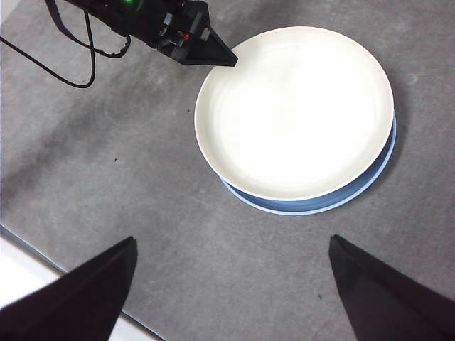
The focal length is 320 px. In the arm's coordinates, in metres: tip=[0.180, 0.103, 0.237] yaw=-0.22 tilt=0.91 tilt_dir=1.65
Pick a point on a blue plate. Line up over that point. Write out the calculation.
Blue plate: at (324, 202)
Where the gripper would land: (311, 302)
Error right in the image: about 0.024 m
Error up in the image: about 0.089 m
Image right, in the arm's axes = (cos(yaw), sin(yaw)) = (cos(-0.22), sin(-0.22)) = (0.976, -0.218)
Image up, in the arm's axes = (-sin(yaw), cos(yaw)) = (0.218, 0.976)
Move = error right * image right + error up * image up = 0.024 * (0.976, -0.218) + 0.089 * (0.218, 0.976) = (0.043, 0.082) m
Goal = tip + move = (0.180, 0.103) + (0.043, 0.082) = (0.223, 0.185) m
Length of the move = sqrt(0.043^2 + 0.082^2) = 0.093 m
Lined up already (within 0.02 m)? 0.093 >= 0.02, so no
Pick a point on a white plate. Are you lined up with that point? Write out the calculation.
White plate: at (293, 122)
Where the gripper would land: (311, 302)
Error right in the image: about 0.002 m
Error up in the image: about 0.189 m
Image right, in the arm's axes = (cos(yaw), sin(yaw)) = (cos(-0.22), sin(-0.22)) = (0.976, -0.218)
Image up, in the arm's axes = (-sin(yaw), cos(yaw)) = (0.218, 0.976)
Move = error right * image right + error up * image up = 0.002 * (0.976, -0.218) + 0.189 * (0.218, 0.976) = (0.043, 0.184) m
Goal = tip + move = (0.180, 0.103) + (0.043, 0.184) = (0.223, 0.287) m
Length of the move = sqrt(0.043^2 + 0.184^2) = 0.189 m
Lined up (within 0.02 m)? 0.189 >= 0.02, so no
